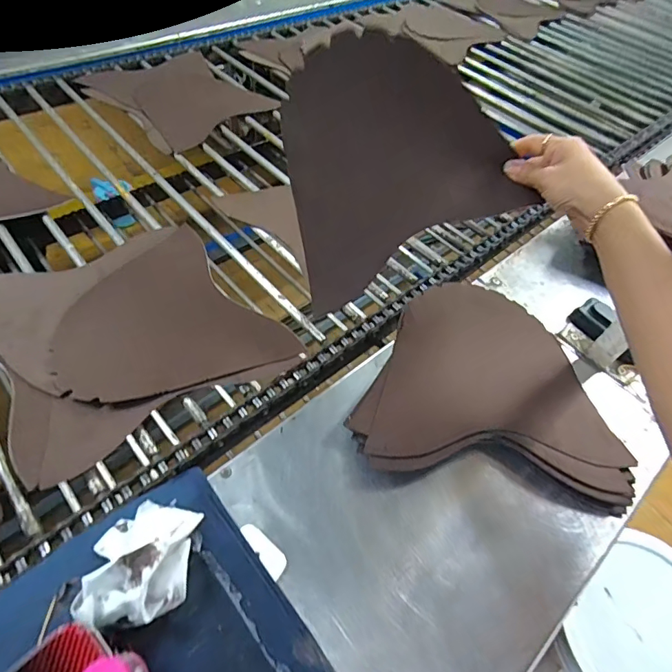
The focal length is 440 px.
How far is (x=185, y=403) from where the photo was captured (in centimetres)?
48.3

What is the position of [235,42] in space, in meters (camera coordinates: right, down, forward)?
(-0.233, -0.684, 1.035)

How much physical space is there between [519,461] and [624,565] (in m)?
0.50

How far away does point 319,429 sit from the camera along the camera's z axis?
0.47 m

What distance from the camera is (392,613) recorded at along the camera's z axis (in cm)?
37.5

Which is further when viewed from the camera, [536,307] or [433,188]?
[536,307]

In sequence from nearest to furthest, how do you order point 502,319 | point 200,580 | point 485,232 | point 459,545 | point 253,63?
1. point 200,580
2. point 459,545
3. point 502,319
4. point 485,232
5. point 253,63

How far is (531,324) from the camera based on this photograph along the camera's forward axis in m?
0.56

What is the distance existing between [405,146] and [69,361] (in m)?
0.43

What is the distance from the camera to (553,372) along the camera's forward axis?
20.61 inches

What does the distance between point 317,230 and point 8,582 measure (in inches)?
16.89

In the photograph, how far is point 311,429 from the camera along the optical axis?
1.525 feet

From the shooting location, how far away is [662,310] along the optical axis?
13.24 inches

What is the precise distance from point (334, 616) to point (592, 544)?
0.25 metres

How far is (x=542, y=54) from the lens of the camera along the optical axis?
1.20 metres

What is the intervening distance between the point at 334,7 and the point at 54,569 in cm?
139.4

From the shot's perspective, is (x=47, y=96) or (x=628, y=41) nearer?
(x=47, y=96)

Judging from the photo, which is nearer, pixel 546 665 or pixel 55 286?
pixel 55 286

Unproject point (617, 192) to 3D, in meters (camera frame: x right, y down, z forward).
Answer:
(0.244, -0.125, 0.386)

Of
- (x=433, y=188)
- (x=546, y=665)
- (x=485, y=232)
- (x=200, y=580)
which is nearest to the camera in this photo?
(x=200, y=580)

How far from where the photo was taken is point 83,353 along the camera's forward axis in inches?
19.77

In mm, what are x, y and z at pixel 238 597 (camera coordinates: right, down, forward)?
(-80, 214, 365)

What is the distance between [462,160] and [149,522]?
1.510ft
